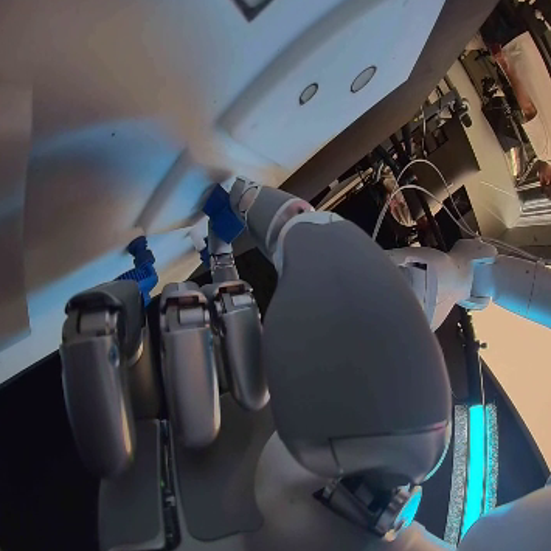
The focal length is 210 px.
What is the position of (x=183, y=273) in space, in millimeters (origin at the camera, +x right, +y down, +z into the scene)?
(-127, -1, 275)

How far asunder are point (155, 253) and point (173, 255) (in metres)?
0.033

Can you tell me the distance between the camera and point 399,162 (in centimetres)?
60.7

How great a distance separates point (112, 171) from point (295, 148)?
4.91 inches

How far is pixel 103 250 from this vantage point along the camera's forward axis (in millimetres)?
94

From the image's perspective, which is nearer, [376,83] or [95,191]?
[95,191]

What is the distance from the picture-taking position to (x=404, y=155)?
0.586 metres

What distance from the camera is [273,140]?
0.382 feet

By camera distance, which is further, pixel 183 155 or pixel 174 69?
pixel 183 155

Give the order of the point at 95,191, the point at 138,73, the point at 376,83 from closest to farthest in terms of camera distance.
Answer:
the point at 138,73 → the point at 95,191 → the point at 376,83

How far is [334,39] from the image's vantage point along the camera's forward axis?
0.209 feet

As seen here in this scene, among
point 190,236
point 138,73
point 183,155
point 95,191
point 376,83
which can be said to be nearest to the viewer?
point 138,73

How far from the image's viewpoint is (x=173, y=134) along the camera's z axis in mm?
70

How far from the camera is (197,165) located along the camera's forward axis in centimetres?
9.6

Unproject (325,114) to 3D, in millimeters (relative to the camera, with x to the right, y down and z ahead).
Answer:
(34, -88, 124)

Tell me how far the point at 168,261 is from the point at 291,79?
17.1cm

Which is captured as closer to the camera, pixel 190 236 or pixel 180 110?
pixel 180 110

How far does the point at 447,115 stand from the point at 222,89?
1.538 m

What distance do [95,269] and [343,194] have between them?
151.8cm

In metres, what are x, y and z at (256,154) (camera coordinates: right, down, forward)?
(-0.012, -0.060, 0.121)

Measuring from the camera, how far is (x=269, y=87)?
7.5 centimetres

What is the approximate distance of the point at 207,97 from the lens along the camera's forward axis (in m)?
0.065

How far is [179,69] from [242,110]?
0.118 ft
